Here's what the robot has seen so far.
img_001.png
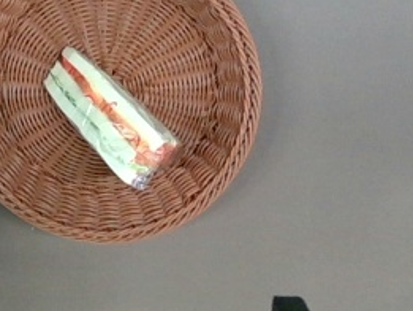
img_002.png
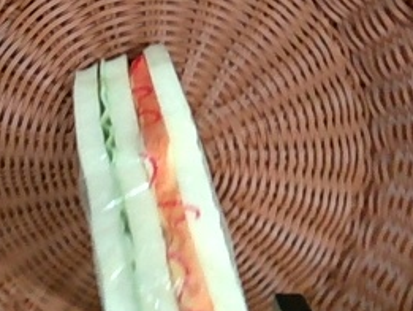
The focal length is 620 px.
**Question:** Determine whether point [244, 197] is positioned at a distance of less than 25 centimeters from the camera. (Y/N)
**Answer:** N

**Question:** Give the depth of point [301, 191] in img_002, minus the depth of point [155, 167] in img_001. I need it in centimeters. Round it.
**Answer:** -21 centimeters

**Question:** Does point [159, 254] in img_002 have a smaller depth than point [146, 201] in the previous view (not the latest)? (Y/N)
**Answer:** Y

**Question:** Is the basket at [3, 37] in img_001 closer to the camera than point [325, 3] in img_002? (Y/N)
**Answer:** N

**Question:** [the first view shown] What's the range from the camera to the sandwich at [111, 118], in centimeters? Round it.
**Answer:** 53 centimeters

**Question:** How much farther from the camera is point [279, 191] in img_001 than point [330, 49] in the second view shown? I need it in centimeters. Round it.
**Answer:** 36 centimeters

